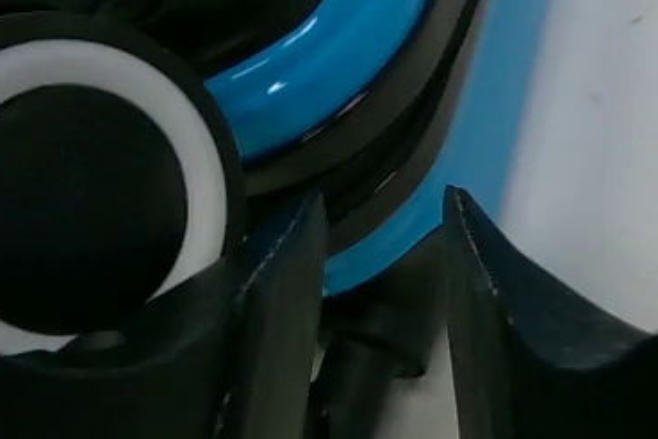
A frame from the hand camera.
L/R offset to the white-ringed wheel located at (47, 191): 0.05 m left
